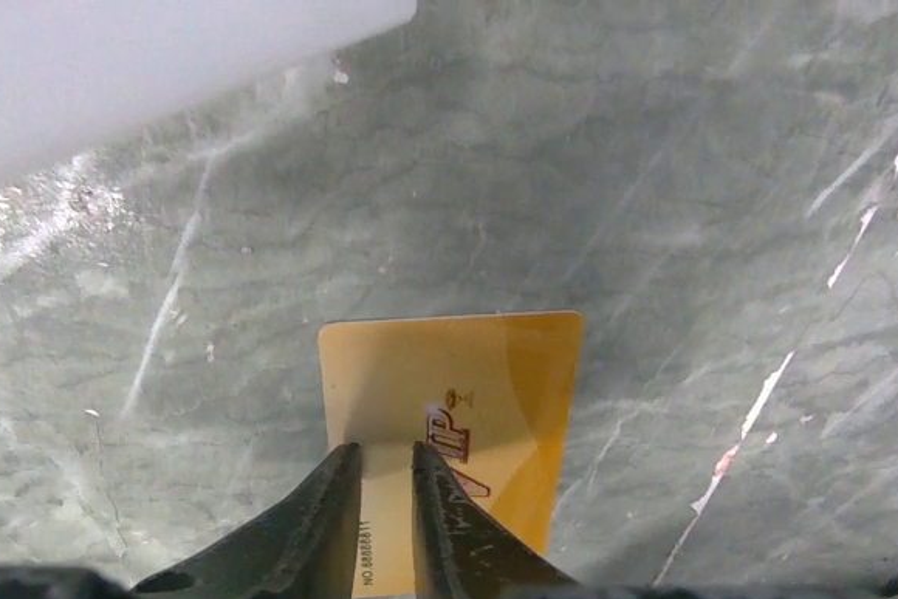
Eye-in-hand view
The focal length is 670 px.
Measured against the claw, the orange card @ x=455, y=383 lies right.
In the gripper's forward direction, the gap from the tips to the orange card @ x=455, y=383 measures 0.3 inches.
